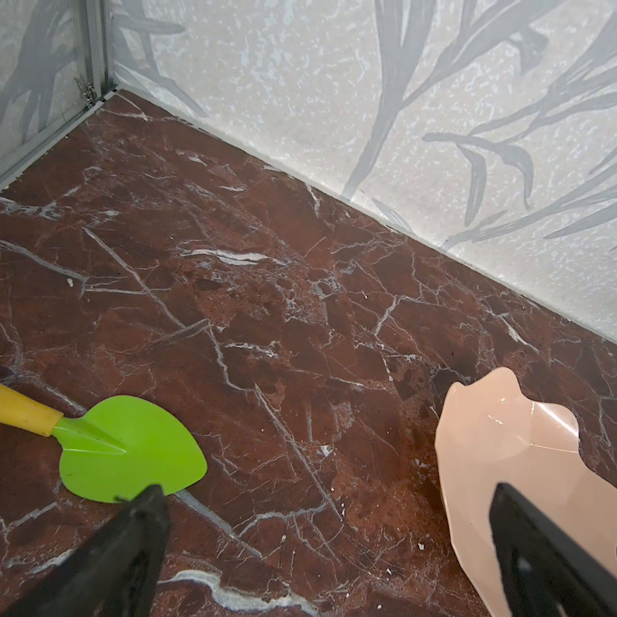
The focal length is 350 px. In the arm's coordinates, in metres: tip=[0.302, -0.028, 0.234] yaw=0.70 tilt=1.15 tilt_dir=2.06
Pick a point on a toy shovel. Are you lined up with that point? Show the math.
Toy shovel: at (129, 446)
Spot straight below the gripper: (198, 556)
Gap right in the image ~ -0.066 m
Gap up in the image ~ 0.066 m
Image right, in the arm's axes = (cos(yaw), sin(yaw)) = (cos(0.70), sin(0.70)) = (0.765, 0.644)
Image up, in the arm's axes = (-sin(yaw), cos(yaw)) = (-0.644, 0.765)
Move = gap right * image right + gap up * image up = -0.066 * (0.765, 0.644) + 0.066 * (-0.644, 0.765) = (-0.093, 0.008) m
Target = tip + move = (0.302, -0.028) + (-0.093, 0.008) = (0.209, -0.020) m
Distance to move = sqrt((-0.093)**2 + 0.008**2) = 0.093 m
Lined up (within 0.02 m)? 0.093 >= 0.02, so no
